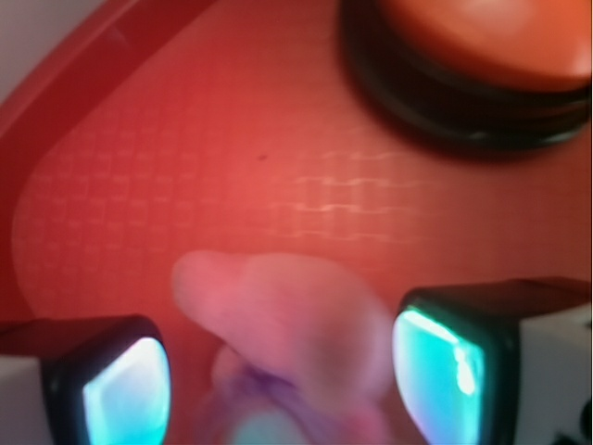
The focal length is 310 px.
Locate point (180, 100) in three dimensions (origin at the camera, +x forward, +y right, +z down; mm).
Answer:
(105, -35, -44)

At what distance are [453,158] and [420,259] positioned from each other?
0.108ft

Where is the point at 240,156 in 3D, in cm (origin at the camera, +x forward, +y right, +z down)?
(10.1, -1.4, -2.3)

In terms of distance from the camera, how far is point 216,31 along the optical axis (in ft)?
0.347

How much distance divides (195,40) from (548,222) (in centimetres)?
13.1

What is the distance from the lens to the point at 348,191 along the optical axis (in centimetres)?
9.5

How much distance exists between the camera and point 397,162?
0.094m

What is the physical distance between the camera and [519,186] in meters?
0.089

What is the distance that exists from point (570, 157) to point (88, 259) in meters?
0.163

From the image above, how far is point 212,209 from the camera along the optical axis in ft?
0.328

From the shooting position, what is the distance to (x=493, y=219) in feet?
0.293

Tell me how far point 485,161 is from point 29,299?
16.3cm

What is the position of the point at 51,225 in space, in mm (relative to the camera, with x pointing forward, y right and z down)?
(107, -84, 0)

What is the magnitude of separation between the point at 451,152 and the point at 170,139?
92 mm

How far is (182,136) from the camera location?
0.340ft

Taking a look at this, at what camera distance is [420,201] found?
0.092 m

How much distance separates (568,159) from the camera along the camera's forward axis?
0.087 meters

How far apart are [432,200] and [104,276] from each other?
110 millimetres
